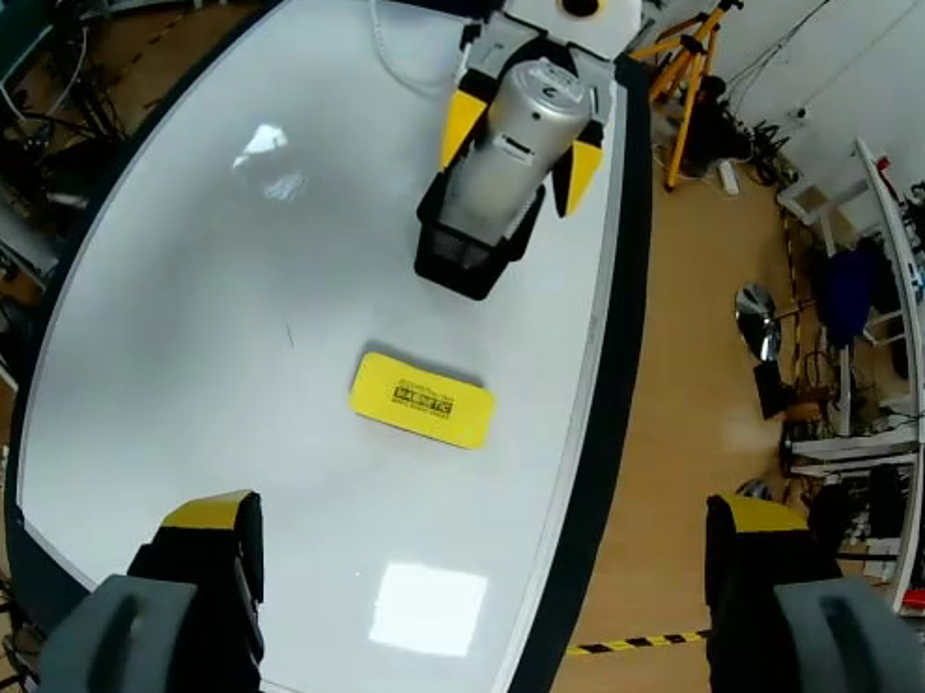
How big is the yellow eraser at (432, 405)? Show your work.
True span ≈ 10.6 cm
Endpoints: (356, 380), (487, 423)
Apparent span = √((487 - 356)² + (423 - 380)²) = 138 px
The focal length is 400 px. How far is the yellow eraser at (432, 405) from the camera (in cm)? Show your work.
Depth = focal length × true span / apparent span = 400 × 10.6 / 138 = 30.7 cm
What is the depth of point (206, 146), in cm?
33.0
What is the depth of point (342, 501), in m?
0.283
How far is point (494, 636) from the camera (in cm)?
27.6
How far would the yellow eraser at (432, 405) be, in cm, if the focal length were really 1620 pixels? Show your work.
Depth = focal length × true span / apparent span = 1620 × 10.6 / 138 = 124.4 cm
